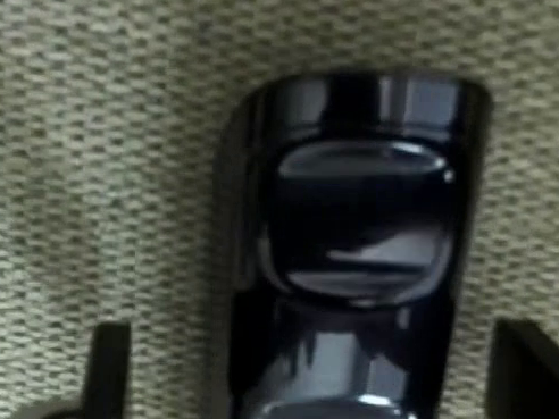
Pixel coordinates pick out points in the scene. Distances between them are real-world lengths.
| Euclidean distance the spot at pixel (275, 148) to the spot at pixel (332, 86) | 1.3 cm |
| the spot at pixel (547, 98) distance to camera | 16.3 cm |
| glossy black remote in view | Yes |
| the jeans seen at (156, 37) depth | No jeans in view |
